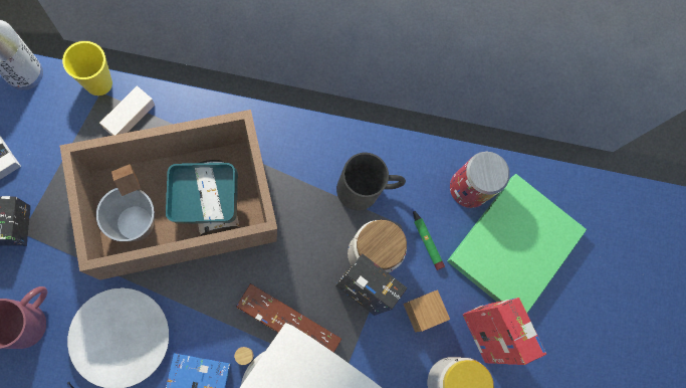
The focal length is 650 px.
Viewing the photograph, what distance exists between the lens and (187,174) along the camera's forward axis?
1.065m

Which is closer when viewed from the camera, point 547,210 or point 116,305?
point 116,305

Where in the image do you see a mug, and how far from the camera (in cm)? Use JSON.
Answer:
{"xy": [365, 181], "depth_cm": 115.5}

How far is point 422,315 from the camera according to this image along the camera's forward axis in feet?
3.487

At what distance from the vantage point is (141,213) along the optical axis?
1.094m

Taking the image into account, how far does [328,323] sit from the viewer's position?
1.093 m

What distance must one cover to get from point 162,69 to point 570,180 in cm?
124.9

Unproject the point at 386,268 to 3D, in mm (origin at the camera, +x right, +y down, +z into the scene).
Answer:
(68, 118, 1017)

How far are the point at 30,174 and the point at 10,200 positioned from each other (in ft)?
0.299

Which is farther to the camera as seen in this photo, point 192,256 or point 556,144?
point 556,144

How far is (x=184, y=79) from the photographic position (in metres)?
1.925

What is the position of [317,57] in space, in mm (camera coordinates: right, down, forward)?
(-68, -366, 1746)

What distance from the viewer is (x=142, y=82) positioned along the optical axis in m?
1.158

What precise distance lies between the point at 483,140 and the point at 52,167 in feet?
4.218

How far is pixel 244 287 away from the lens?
1091mm

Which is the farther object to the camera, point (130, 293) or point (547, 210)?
point (547, 210)

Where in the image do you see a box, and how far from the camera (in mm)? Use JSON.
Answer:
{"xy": [504, 333], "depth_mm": 963}

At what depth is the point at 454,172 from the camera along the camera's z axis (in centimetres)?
118.4

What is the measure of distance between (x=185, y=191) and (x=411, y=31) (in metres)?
0.737
